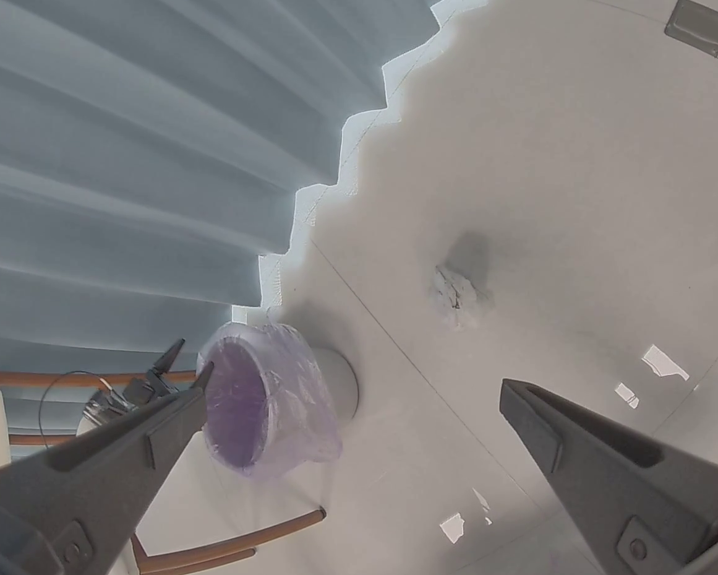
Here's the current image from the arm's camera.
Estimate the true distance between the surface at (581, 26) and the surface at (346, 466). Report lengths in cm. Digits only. 97.7
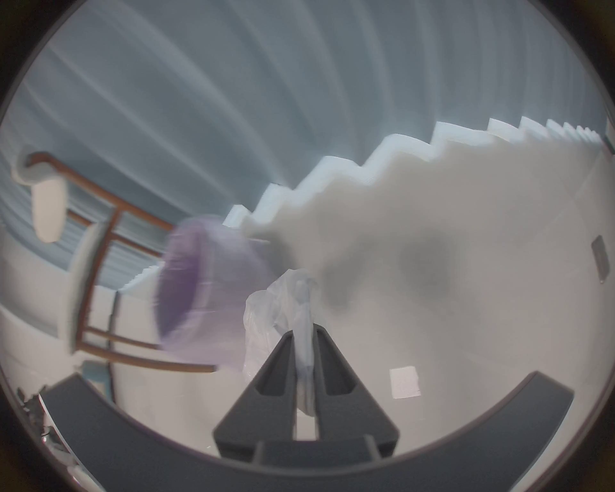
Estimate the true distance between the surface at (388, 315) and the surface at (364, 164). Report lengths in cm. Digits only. 38.3
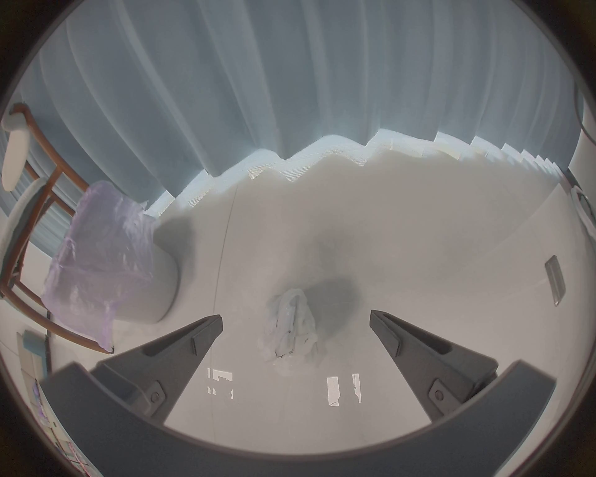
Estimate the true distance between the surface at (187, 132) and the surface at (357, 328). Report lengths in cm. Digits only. 51.7
